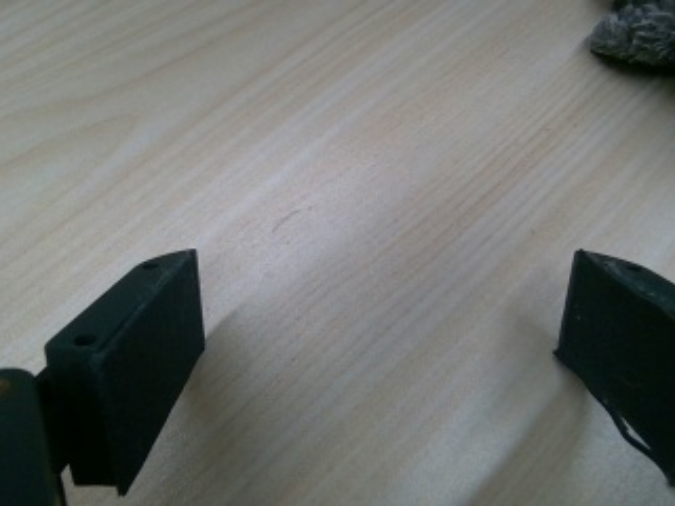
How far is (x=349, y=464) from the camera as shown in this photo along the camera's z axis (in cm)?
9.3

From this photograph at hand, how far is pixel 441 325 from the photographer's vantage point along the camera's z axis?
0.106 meters

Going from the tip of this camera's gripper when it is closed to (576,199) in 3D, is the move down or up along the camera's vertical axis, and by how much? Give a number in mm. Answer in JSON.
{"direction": "up", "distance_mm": 22}

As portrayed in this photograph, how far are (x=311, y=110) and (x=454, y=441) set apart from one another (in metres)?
0.098

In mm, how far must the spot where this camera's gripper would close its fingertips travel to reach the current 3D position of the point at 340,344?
19

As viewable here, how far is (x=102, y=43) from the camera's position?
0.506 ft

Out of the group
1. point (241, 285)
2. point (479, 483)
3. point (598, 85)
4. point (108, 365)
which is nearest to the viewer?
point (108, 365)

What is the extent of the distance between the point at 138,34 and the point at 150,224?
3.08 inches

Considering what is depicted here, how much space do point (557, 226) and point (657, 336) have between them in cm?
5.3

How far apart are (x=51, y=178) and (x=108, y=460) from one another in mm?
95

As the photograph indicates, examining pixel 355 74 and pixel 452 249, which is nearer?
pixel 452 249

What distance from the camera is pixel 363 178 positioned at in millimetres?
126

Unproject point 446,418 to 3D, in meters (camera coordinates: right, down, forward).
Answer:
(0.023, 0.035, 0.097)

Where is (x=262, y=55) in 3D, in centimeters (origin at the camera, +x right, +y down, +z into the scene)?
(-2.4, -6.4, 14.9)

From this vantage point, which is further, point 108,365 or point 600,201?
point 600,201

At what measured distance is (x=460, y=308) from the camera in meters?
0.108

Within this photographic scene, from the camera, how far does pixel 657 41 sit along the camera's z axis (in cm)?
12.3

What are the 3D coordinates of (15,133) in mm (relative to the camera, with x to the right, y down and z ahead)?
(-96, -35, 136)

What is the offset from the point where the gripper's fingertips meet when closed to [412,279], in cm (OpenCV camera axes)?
(0.8, -0.1, -0.2)

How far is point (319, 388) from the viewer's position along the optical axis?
0.100m

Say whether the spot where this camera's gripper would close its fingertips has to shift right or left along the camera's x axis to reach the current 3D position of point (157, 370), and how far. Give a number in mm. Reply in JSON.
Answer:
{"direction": "left", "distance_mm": 40}

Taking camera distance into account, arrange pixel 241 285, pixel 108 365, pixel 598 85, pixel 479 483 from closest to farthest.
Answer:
pixel 108 365, pixel 479 483, pixel 241 285, pixel 598 85

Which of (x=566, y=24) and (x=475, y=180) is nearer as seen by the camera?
(x=475, y=180)

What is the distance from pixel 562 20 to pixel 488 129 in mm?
59

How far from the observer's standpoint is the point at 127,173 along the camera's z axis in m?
0.128

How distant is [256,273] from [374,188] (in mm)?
39

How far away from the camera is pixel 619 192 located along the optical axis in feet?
0.399
